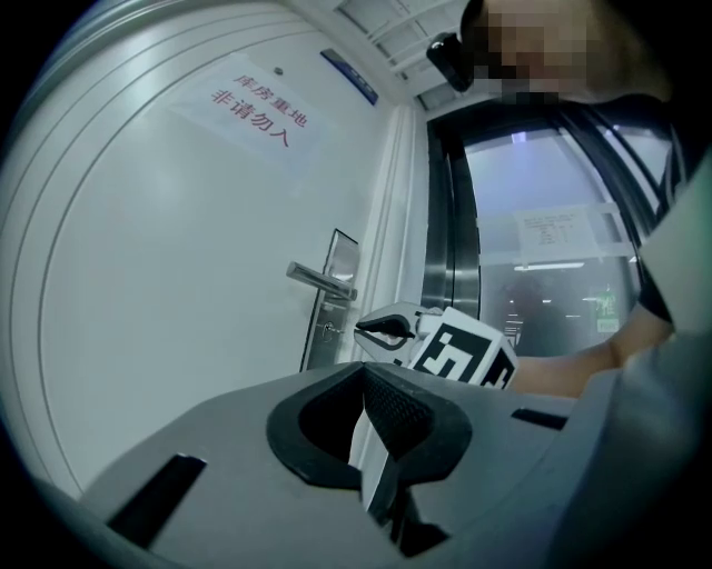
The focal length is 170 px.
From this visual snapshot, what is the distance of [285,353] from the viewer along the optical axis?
259 mm

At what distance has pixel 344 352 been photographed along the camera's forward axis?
12.82 inches

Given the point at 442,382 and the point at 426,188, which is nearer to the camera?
the point at 442,382

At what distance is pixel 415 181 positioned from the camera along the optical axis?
59.6 centimetres

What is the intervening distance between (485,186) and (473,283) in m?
0.54

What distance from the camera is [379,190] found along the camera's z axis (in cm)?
43.5

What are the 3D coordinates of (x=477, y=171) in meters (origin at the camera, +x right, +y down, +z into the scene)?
(0.656, -0.607, 0.697)

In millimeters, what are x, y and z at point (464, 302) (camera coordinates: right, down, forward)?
(399, 75, 562)

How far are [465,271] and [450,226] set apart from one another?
200 millimetres

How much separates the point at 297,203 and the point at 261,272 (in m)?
0.14

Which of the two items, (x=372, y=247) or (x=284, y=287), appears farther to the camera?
(x=372, y=247)

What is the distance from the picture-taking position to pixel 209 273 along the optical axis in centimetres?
18.5

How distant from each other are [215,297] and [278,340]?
0.12 m

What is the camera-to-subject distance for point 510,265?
0.50 metres

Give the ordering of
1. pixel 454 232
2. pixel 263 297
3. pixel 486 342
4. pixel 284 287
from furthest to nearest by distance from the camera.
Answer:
pixel 454 232 > pixel 284 287 > pixel 263 297 > pixel 486 342

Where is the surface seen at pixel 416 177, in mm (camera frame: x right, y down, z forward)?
(248, -443, 612)

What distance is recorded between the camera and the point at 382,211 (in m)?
0.41

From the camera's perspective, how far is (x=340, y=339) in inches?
12.95

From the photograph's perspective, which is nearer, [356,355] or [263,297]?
[263,297]

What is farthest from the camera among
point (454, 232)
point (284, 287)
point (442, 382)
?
point (454, 232)

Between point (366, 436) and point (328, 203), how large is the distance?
0.52 m

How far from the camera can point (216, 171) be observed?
0.587ft

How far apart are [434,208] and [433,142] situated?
589 mm
